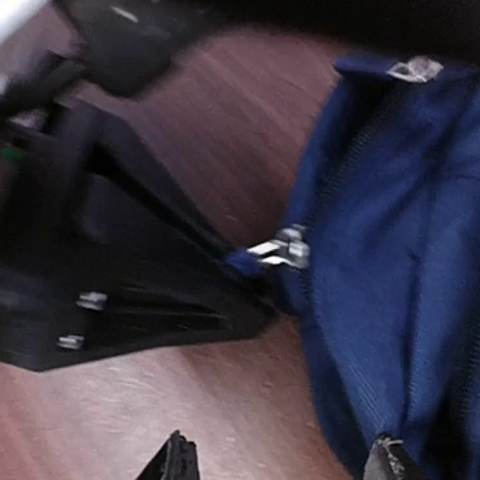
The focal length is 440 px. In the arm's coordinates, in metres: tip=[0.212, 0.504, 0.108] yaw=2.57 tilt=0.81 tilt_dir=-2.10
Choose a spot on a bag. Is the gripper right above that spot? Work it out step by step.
Bag: at (479, 245)
Spot straight below the gripper: (291, 427)
Gap right in the picture ~ 0.059 m
Gap up in the picture ~ 0.054 m
Picture right, in the arm's axes = (cos(yaw), sin(yaw)) = (cos(2.57), sin(2.57)) = (-0.841, 0.541)
Picture up, in the arm's axes = (-sin(yaw), cos(yaw)) = (-0.541, -0.841)
Move = gap right * picture right + gap up * picture up = 0.059 * (-0.841, 0.541) + 0.054 * (-0.541, -0.841) = (-0.079, -0.013) m
Goal = tip + move = (0.212, 0.504) + (-0.079, -0.013) = (0.133, 0.491) m
Distance to move = sqrt((-0.079)**2 + (-0.013)**2) = 0.080 m
Lined up (within 0.02 m)? 0.080 >= 0.02, so no
